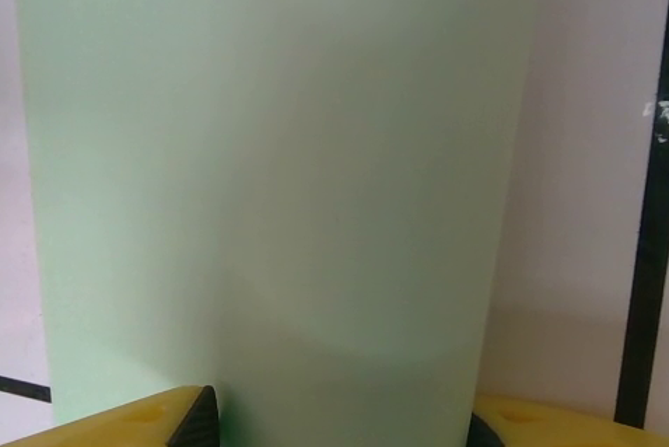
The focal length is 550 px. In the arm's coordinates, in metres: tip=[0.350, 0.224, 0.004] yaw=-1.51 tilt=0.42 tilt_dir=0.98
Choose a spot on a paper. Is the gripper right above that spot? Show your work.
Paper: at (273, 62)
Spot straight below the gripper: (333, 411)
Gap right in the picture ≈ -0.005 m
Gap up in the picture ≈ 0.057 m
Picture right, in the arm's axes = (cos(yaw), sin(yaw)) = (cos(-1.51), sin(-1.51)) = (0.061, -0.998)
Picture up, in the arm's axes = (-sin(yaw), cos(yaw)) = (0.998, 0.061)
Move = gap right × picture right + gap up × picture up = -0.005 × (0.061, -0.998) + 0.057 × (0.998, 0.061) = (0.057, 0.008) m
New position = tip + move = (0.350, 0.224) + (0.057, 0.008) = (0.407, 0.232) m
Length of the move = √(0.057² + 0.008²) = 0.058 m
Lined up (within 0.02 m)? 0.058 ≥ 0.02, so no
